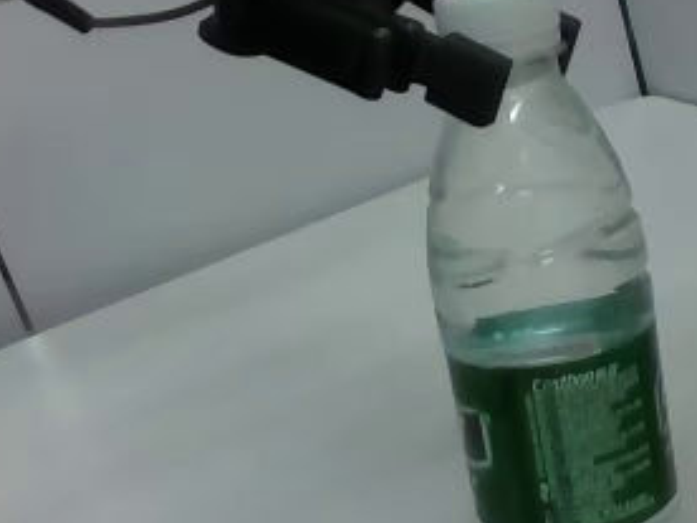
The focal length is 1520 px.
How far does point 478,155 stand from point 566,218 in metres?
0.028

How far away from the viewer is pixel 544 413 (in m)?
0.405

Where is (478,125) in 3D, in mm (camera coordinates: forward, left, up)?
(389, -33, 35)

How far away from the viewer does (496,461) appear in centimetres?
41.8

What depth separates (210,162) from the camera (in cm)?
88.4

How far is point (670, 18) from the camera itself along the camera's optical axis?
0.882 m

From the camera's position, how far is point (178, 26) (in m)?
0.859

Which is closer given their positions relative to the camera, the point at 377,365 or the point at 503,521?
the point at 503,521

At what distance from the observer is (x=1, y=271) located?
86.8cm

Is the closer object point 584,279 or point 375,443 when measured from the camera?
point 584,279

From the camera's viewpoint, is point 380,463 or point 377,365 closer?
point 380,463

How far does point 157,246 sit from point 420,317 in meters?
0.227

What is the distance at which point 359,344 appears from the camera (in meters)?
0.706

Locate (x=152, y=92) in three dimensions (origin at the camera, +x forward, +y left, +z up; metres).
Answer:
(0.863, 0.108, 0.094)

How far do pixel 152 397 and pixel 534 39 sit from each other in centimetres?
37.7

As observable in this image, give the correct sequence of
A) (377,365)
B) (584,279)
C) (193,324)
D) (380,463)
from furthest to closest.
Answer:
(193,324), (377,365), (380,463), (584,279)

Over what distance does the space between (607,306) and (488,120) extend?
5.9cm

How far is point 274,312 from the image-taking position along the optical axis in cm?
78.0

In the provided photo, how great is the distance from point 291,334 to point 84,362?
12.1 cm

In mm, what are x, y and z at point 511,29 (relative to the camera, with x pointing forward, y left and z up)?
(392, -42, 60)

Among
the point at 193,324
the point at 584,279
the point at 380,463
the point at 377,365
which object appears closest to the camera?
the point at 584,279

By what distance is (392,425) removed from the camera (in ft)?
2.022

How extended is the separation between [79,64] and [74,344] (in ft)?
0.503
